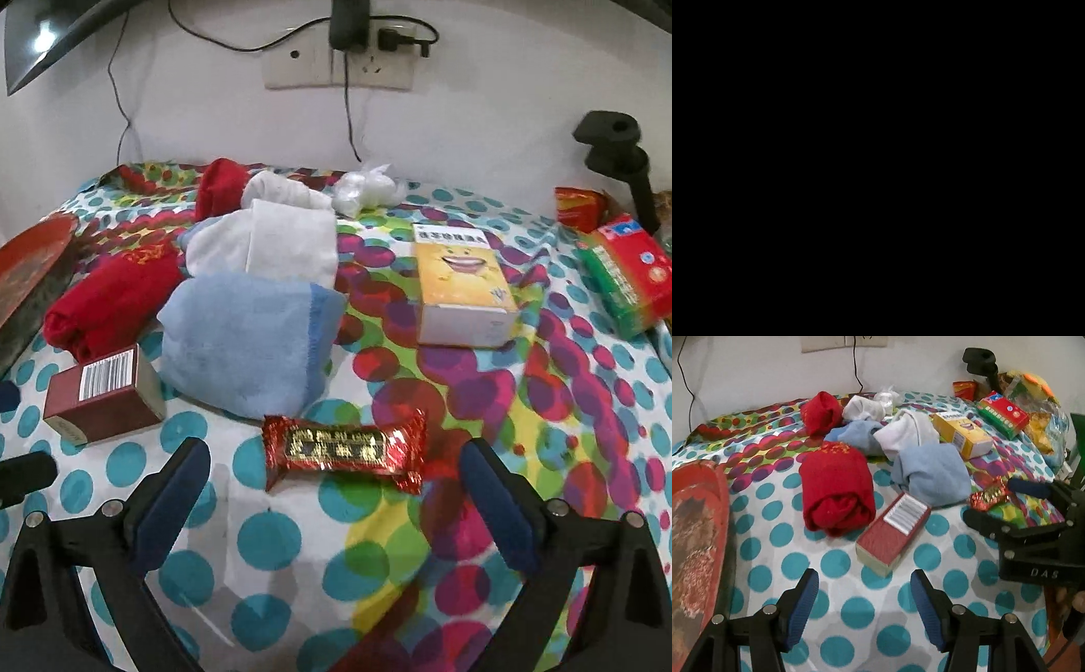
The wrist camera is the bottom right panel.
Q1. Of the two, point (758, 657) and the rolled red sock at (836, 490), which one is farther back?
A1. rolled red sock at (836, 490)

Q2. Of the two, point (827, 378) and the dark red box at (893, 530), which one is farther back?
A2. point (827, 378)

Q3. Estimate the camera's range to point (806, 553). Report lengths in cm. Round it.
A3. 15

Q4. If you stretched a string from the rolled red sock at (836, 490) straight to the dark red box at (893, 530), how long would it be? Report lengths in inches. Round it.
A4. 2

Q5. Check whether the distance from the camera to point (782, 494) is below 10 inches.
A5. yes

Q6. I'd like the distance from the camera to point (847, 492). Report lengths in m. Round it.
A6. 0.13

